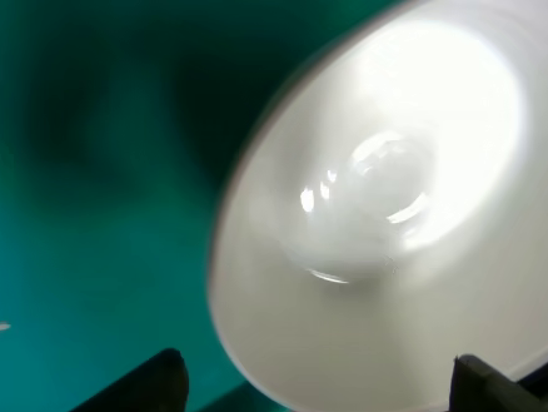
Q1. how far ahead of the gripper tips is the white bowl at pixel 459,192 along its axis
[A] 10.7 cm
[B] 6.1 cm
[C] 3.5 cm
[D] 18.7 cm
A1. B

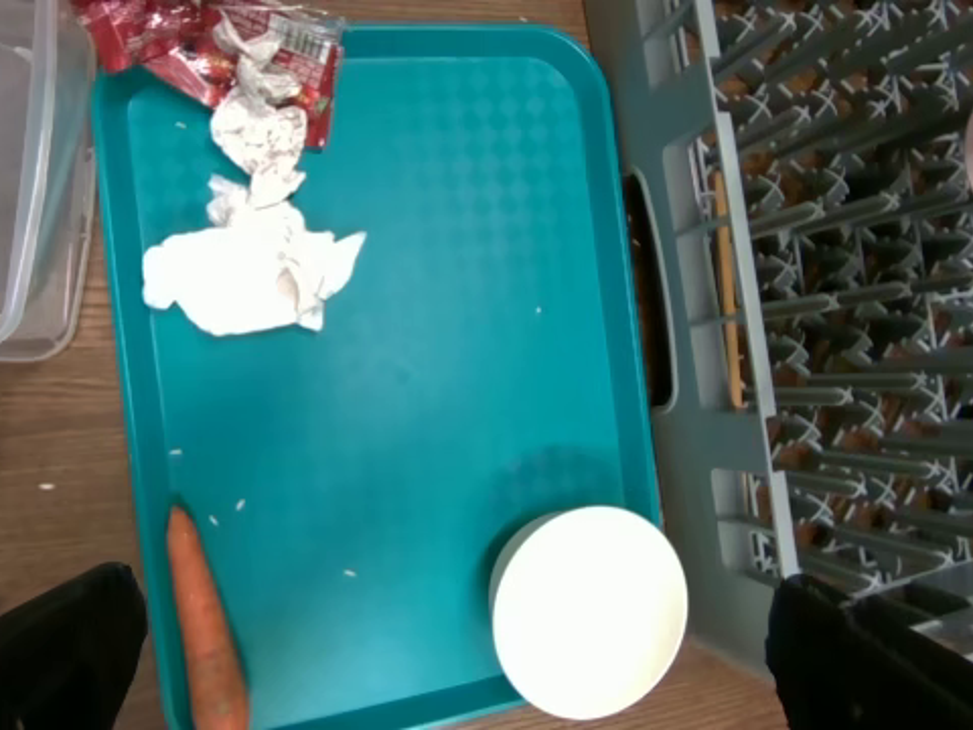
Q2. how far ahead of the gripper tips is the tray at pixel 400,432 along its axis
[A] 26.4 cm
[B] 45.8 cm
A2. A

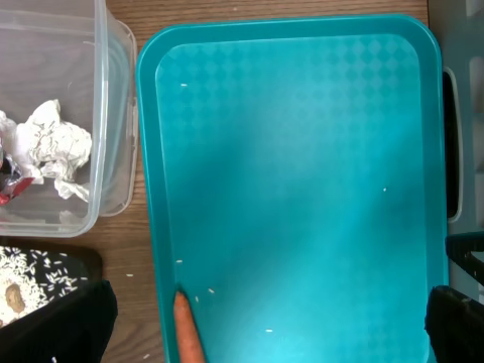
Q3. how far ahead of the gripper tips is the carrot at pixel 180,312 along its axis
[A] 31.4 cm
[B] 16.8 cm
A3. B

